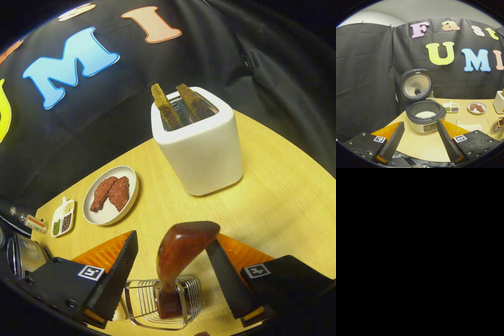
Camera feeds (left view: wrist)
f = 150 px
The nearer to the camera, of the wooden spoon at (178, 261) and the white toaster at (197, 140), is the wooden spoon.
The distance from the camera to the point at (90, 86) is 40.9 centimetres.
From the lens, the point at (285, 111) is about 42.8 centimetres away.
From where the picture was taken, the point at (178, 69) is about 46.7 centimetres away.
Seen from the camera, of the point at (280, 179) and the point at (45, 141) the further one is the point at (45, 141).
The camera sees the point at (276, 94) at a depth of 41.6 centimetres.
